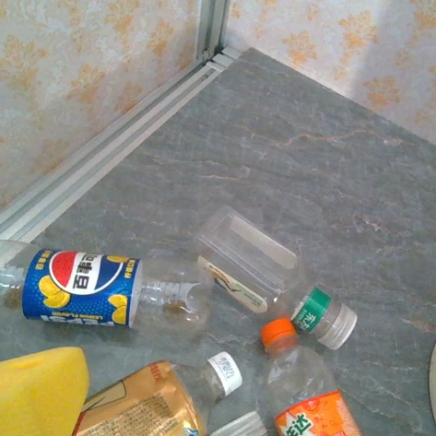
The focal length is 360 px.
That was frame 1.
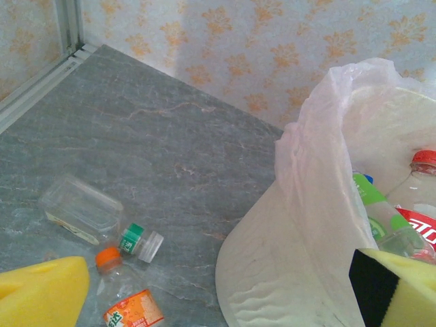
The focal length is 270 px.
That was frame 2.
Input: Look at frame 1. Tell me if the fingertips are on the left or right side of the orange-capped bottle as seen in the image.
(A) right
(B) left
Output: B
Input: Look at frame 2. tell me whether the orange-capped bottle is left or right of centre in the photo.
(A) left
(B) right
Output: A
